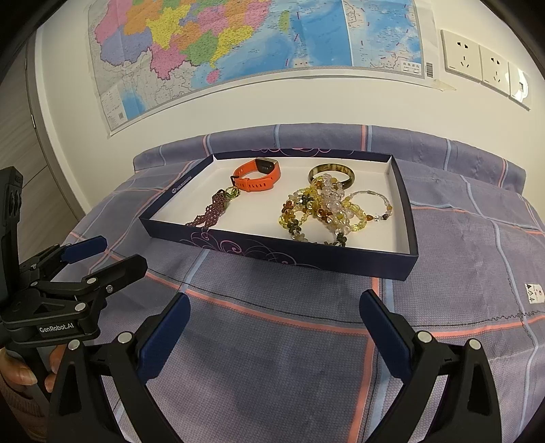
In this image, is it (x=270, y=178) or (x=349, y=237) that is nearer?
(x=349, y=237)

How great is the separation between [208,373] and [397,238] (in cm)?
19.5

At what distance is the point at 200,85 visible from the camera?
349 millimetres

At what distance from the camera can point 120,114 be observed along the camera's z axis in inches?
17.60

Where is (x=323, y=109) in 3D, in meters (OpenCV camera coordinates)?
(0.091, -0.230, 0.325)

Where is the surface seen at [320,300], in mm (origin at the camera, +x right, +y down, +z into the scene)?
(35, 48, 148)

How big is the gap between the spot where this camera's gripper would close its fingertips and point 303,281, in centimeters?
4.0

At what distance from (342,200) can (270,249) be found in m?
0.108

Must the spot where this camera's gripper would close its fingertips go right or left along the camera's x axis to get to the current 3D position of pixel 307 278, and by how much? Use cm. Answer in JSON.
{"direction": "right", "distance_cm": 2.6}

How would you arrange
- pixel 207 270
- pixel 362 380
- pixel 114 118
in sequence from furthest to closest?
pixel 114 118 → pixel 207 270 → pixel 362 380

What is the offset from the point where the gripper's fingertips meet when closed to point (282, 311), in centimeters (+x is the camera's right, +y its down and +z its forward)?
(0.5, 1.9, 1.7)

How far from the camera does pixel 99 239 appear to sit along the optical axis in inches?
6.70

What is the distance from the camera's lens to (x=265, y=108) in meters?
0.357

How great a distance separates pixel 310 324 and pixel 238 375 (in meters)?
0.061

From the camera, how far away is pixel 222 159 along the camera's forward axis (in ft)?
1.121

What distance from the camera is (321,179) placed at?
0.767 feet

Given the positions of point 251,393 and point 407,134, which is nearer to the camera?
point 251,393

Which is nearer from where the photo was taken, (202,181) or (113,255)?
(113,255)

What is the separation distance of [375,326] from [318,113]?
0.368 m

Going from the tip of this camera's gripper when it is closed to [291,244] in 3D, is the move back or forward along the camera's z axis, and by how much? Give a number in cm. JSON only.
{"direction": "forward", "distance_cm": 2.6}

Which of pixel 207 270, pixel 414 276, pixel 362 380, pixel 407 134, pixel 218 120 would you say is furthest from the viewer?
pixel 218 120

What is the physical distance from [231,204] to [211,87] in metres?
0.302

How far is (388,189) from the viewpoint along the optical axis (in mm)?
230

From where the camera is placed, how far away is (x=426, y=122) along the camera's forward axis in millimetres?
261

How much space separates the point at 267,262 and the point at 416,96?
1.227 ft

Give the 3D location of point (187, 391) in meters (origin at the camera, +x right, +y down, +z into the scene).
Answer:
(-0.060, 0.107, 0.106)

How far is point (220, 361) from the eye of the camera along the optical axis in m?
0.122
